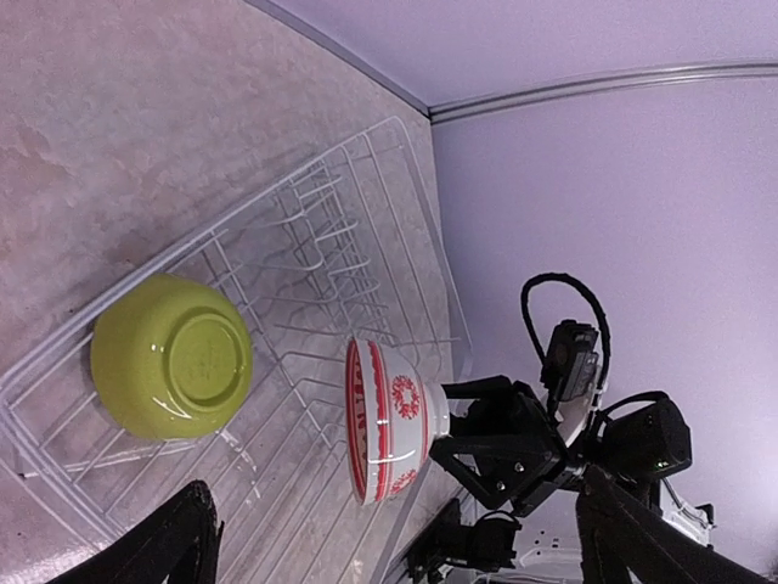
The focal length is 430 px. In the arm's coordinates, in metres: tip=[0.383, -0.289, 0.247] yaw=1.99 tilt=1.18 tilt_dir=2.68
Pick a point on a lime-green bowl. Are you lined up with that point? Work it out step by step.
Lime-green bowl: at (172, 346)
Spot straight below the gripper: (60, 412)
Error right in the picture ~ 0.041 m
Error up in the picture ~ 0.044 m
Picture right, in the arm's axes = (cos(yaw), sin(yaw)) = (cos(1.99), sin(1.99)) = (-0.407, 0.913)
Picture up, in the arm's axes = (-sin(yaw), cos(yaw)) = (-0.913, -0.407)
Move = error right * picture right + error up * picture up = 0.041 * (-0.407, 0.913) + 0.044 * (-0.913, -0.407) = (-0.057, 0.020) m
Goal = tip + move = (0.383, -0.289) + (-0.057, 0.020) = (0.326, -0.269) m
Distance to move = sqrt((-0.057)**2 + 0.020**2) = 0.060 m
Lined up (within 0.02 m)? 0.060 >= 0.02, so no
